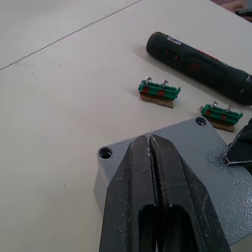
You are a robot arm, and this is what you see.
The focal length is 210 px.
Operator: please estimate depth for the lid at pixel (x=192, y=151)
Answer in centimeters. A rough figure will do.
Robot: 12 cm.
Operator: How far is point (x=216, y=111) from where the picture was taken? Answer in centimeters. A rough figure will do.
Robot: 24 cm.
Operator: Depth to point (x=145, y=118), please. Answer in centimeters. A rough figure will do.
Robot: 23 cm.
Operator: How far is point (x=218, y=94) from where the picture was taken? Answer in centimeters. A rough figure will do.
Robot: 29 cm.
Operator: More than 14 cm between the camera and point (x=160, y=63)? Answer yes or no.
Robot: Yes.
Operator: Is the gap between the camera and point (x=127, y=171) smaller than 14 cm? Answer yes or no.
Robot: Yes.
